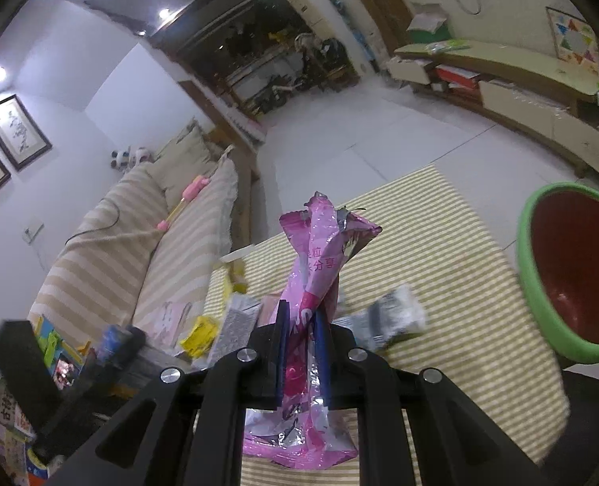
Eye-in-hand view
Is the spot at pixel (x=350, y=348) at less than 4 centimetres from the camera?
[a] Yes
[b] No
b
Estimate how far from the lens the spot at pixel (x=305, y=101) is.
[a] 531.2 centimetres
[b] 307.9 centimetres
b
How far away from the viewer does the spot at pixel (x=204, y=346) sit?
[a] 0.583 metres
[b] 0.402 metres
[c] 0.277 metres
c
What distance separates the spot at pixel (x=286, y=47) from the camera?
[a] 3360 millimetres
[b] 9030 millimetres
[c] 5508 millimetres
a
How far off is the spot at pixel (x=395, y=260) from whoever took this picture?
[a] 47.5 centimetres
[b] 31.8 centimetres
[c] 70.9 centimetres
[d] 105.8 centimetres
b
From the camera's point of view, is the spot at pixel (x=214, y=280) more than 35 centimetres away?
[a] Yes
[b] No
a
